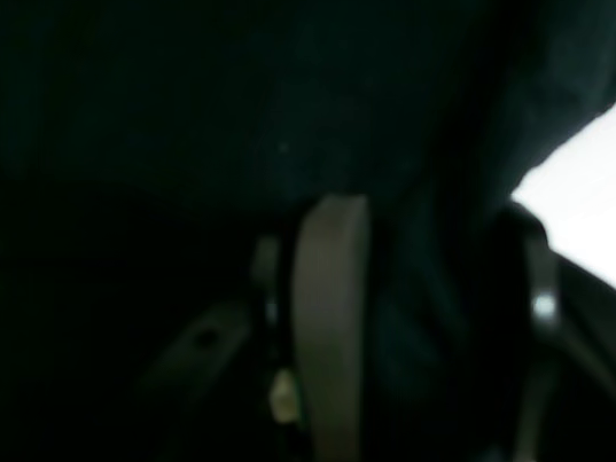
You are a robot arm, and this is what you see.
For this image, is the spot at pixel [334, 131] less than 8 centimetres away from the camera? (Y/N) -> N
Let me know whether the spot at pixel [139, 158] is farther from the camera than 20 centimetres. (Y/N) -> N
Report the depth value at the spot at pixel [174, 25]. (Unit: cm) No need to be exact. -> About 14 centimetres from the camera.
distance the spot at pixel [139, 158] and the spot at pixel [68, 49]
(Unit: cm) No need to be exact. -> That's roughly 3 centimetres.
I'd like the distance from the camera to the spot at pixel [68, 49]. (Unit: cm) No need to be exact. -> 14 centimetres or so.
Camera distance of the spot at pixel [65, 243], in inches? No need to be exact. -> I'd estimate 6 inches.
